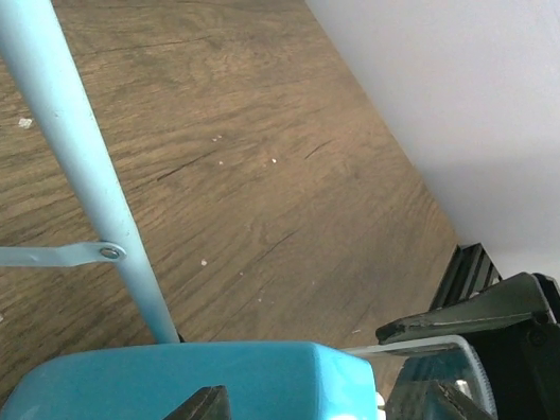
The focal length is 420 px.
Tap the light blue block @ (x=300, y=397) on its side farthest from the pale blue tripod leg @ (x=24, y=27). Does it scoot right or left as the camera sees it? left
Plotting raw top-origin pixel (x, y) centers on a standard y-up chart, which point sits nearer the chart's bottom, the pale blue tripod leg @ (x=24, y=27) or the light blue block @ (x=300, y=397)? the pale blue tripod leg
If a tool sweeps the light blue block @ (x=300, y=397) rightward in the camera image, does the light blue block @ (x=300, y=397) get closer to the pale blue tripod leg @ (x=24, y=27)? no
